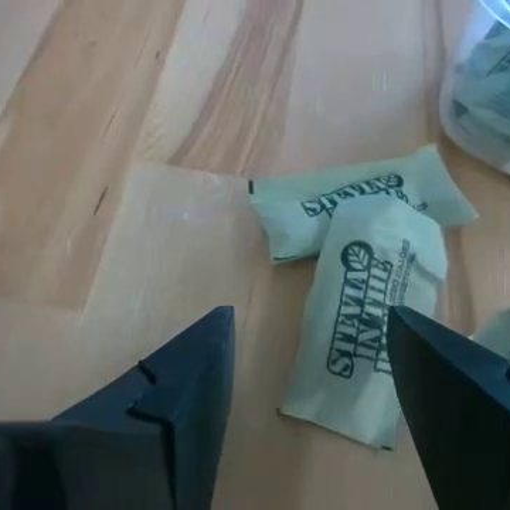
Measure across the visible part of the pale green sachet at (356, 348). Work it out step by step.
Actual span ≈ 6.3 cm
Edge pixels: (332, 429), (401, 202)
Apparent span = √((401 − 332)² + (429 − 202)²) = 237 px
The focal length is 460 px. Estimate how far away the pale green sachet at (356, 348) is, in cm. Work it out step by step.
Depth = focal length × actual span ÷ apparent span = 460 × 6.3 ÷ 237 = 12.2 cm
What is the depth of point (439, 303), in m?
0.127
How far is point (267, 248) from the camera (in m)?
0.130
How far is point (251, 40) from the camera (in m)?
0.166
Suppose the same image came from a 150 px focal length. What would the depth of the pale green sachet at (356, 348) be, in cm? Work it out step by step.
Depth = focal length × actual span ÷ apparent span = 150 × 6.3 ÷ 237 = 4.0 cm
